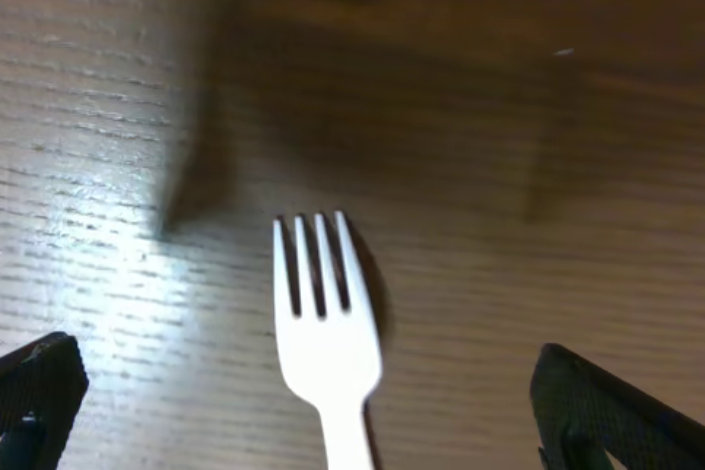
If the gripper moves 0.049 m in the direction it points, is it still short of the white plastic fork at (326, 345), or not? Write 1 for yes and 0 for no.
0
